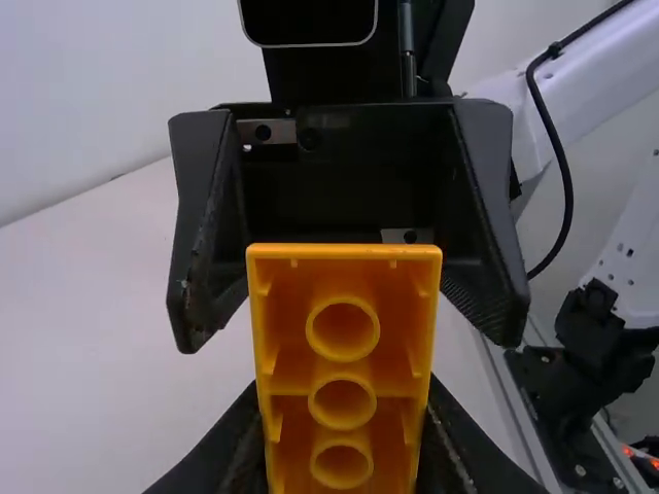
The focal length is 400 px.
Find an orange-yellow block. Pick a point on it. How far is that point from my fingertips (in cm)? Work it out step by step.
Where the fingertips would meet: at (340, 396), depth ~ 9.5 cm
Orange-yellow block: at (344, 313), depth ~ 8.0 cm
Ahead = object depth - fingertip depth = 8.0 - 9.5 = -1.5 cm
Right of the fingertips ~ 0.1 cm
Down from the fingertips ~ -2.2 cm
Distance = sqrt(ahead**2 + right**2 + down**2) = sqrt((-1.5)**2 + 0.1**2 + (-2.2)**2) = 2.7 cm
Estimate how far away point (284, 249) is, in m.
0.071
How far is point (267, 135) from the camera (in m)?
0.150
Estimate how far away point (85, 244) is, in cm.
52.6
